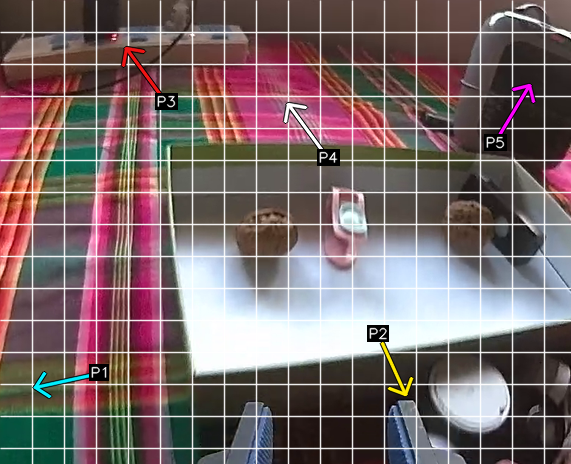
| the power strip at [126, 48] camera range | 0.410 meters |
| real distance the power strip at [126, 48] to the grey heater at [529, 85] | 0.370 meters |
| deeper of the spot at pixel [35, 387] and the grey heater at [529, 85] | the grey heater at [529, 85] |
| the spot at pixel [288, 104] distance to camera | 0.389 meters |
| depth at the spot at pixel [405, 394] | 0.179 meters |
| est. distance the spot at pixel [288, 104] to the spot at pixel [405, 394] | 0.281 meters |
